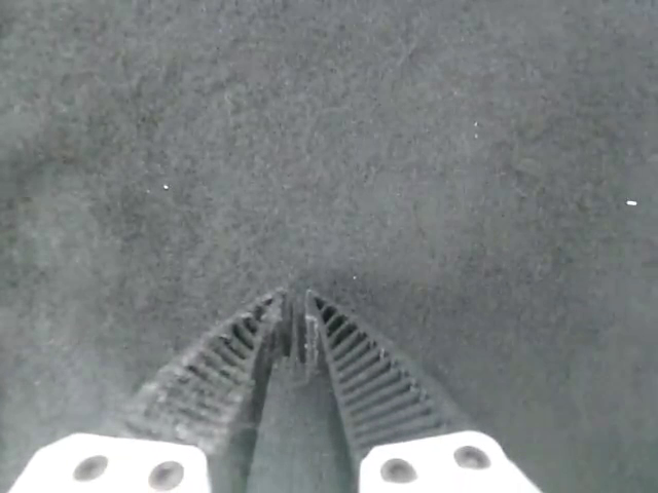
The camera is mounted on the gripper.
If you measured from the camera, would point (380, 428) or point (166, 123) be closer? Point (380, 428).
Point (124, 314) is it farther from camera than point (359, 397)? Yes.
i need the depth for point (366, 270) 13.8 centimeters.
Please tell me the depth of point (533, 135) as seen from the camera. 14.5 centimeters.
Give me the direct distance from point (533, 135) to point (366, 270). 6.7 centimeters.
